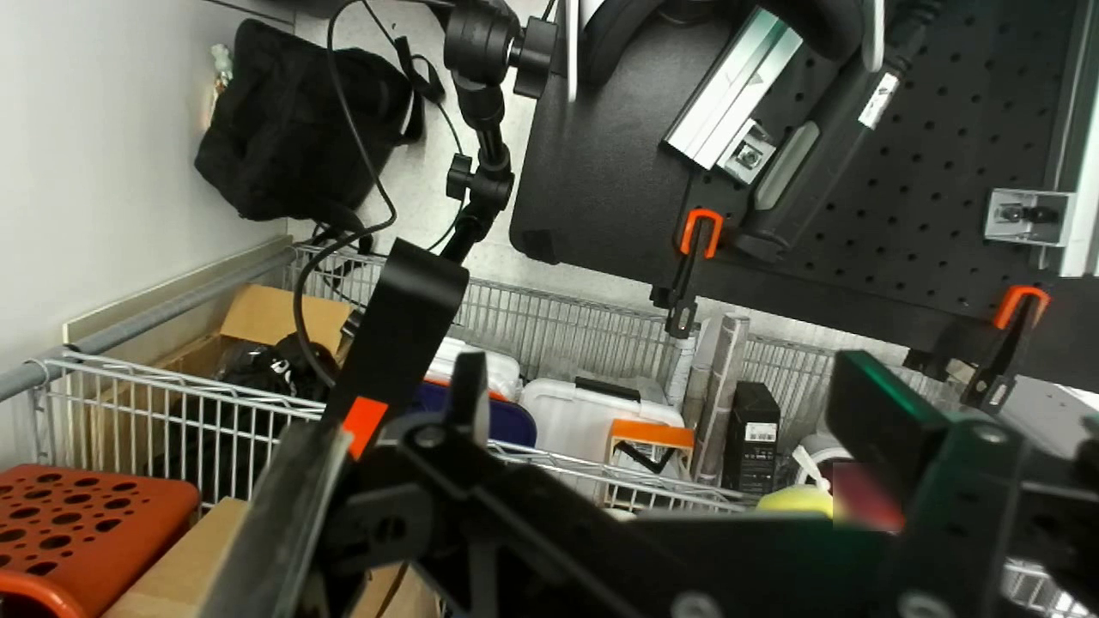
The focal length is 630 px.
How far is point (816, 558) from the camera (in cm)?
8.7
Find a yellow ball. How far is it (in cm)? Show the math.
Location: (793, 498)
Opposite edges: (764, 495), (833, 503)
Size in pixels = √((833 − 764)² + (503 − 495)²) = 69 px
Actual size ≈ 6.5 cm
Depth = focal length × actual size ÷ size in pixels = 630 × 6.5 ÷ 69 = 59.3 cm
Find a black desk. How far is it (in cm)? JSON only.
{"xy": [592, 198], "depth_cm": 54.7}
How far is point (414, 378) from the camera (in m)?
0.264
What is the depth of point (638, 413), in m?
1.108
